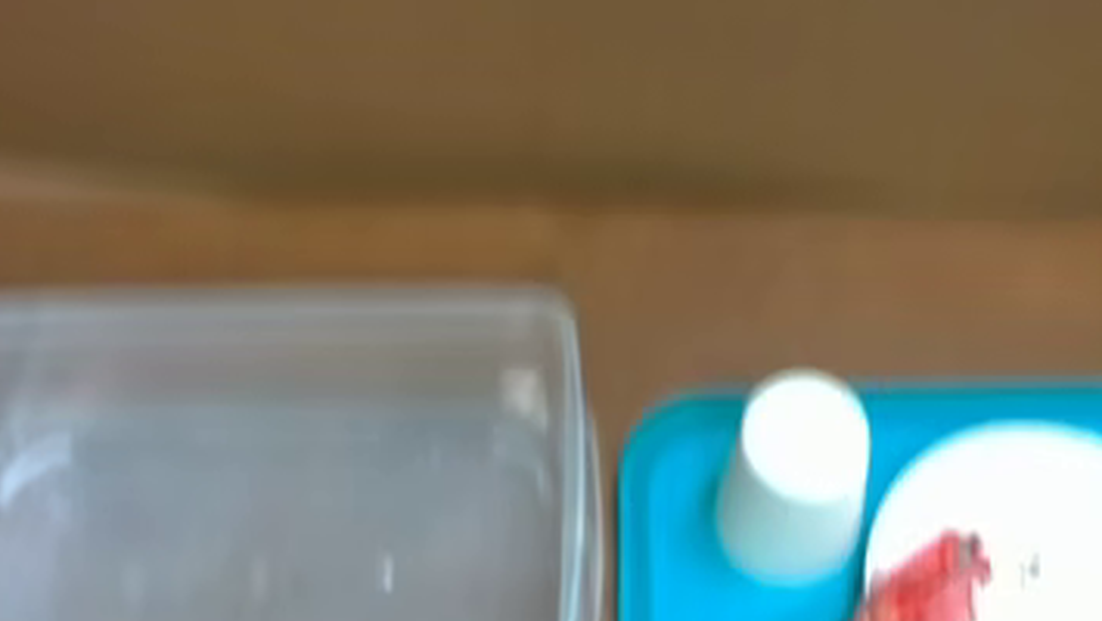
[request] If you cut the photo in half but wanted to keep the white cup, which half would you keep, right or left?
A) right B) left
[reply] A) right
[request] Would shoving the white cup leftward bring it closer to the middle of the picture?
A) yes B) no
[reply] A) yes
